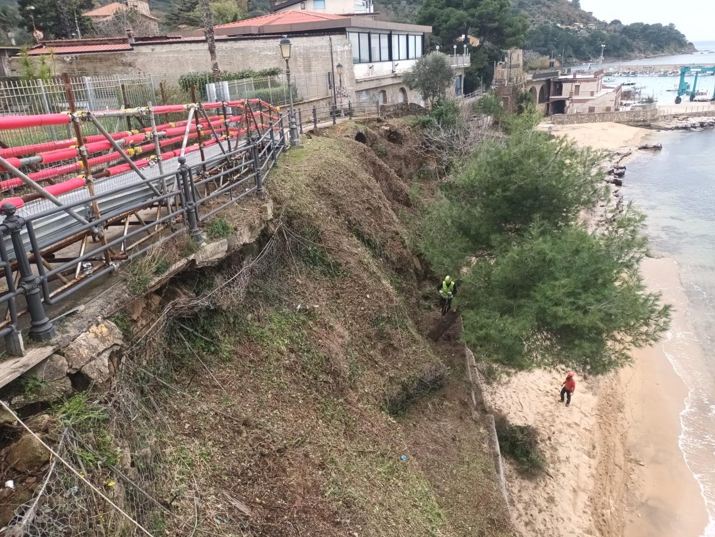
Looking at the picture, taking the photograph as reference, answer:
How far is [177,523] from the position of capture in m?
4.81

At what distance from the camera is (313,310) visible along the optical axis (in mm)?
9516

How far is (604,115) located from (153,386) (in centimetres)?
7683

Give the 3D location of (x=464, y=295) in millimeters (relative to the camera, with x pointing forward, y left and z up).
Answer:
(12438, -2719, -678)

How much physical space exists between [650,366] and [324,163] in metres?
13.8

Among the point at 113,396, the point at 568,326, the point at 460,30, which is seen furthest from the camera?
the point at 460,30

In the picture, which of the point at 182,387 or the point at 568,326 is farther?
the point at 568,326

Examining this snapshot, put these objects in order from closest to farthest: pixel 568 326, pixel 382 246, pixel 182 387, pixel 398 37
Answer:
pixel 182 387 < pixel 568 326 < pixel 382 246 < pixel 398 37

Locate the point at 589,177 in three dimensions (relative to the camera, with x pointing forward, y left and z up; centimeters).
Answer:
(1148, -547, 213)

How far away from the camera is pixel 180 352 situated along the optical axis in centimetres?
654

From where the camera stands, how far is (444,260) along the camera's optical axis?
12.8 m

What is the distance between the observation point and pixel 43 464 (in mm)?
3898

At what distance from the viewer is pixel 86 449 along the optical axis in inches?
167

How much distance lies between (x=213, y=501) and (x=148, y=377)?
1637 millimetres

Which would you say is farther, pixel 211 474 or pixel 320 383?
pixel 320 383

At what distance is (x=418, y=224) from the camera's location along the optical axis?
17703 millimetres

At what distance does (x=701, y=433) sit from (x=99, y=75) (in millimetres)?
29609

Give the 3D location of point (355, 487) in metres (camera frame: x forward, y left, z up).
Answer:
(7.01, 0.02, -3.15)

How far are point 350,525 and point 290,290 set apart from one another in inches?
176

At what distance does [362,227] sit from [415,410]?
5.12m

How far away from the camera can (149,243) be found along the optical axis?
21.6ft

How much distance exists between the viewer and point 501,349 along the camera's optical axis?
415 inches

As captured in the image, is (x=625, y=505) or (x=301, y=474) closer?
(x=301, y=474)
